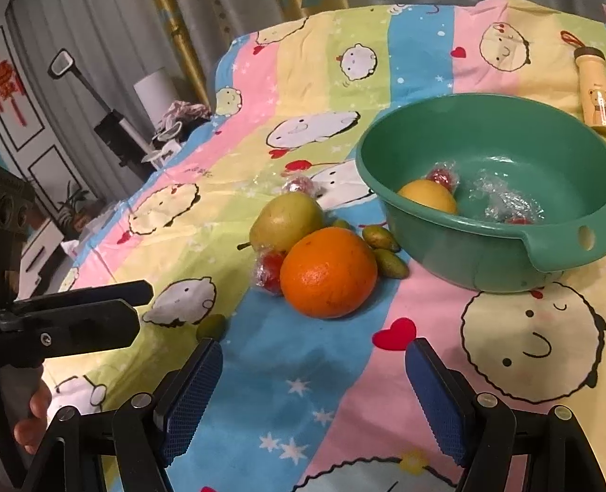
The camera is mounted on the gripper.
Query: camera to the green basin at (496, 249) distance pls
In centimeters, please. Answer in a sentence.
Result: The distance from the camera to the green basin at (496, 249) is 12 centimeters.
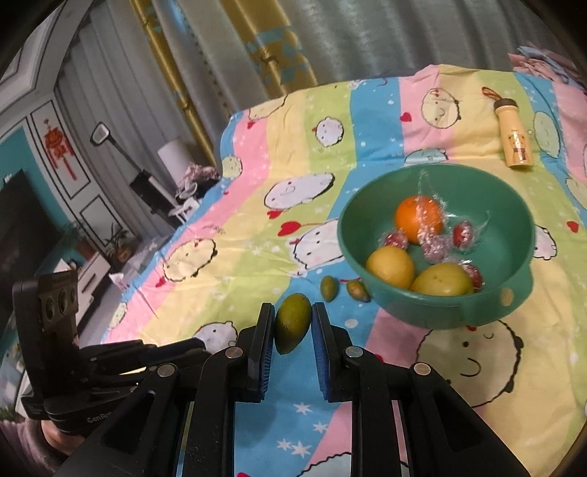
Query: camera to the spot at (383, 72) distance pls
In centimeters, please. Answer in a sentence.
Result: The distance from the camera to the spot at (383, 72) is 62 centimeters.
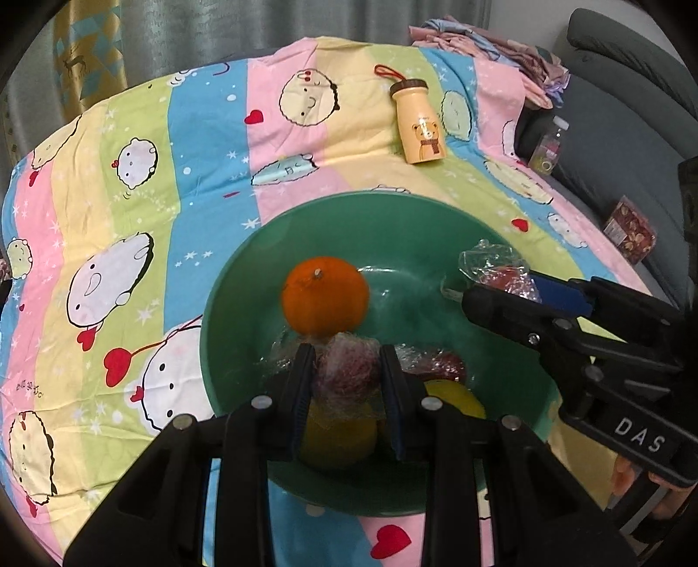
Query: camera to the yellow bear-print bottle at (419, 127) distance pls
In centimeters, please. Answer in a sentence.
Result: The distance from the camera to the yellow bear-print bottle at (419, 127) is 34 centimeters.
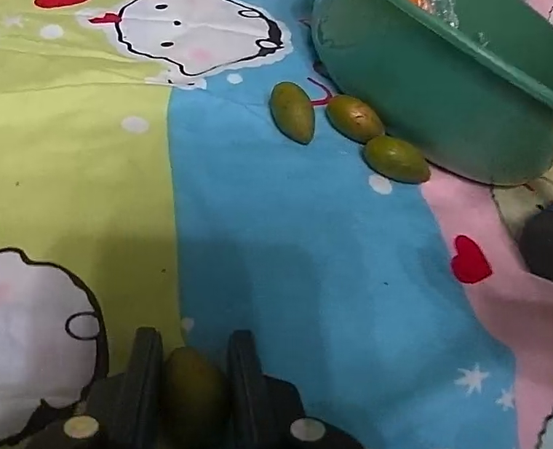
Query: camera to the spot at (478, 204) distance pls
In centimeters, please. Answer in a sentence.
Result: The distance from the camera to the spot at (478, 204) is 22 centimeters.
